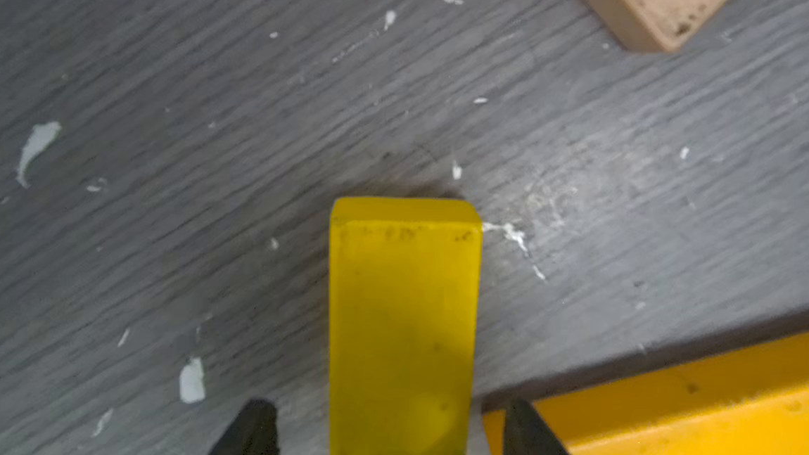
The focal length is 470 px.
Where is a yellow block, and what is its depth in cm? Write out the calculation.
Position in the image: (402, 343)
Opposite edges: (329, 399), (471, 399)
Apparent size = 471 − 329 = 142 px
Real size ≈ 2.9 cm
Depth = focal length × real size ÷ apparent size = 470 × 2.9 ÷ 142 = 9.6 cm
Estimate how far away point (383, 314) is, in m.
0.092
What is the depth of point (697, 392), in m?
0.102
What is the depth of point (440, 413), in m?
0.096
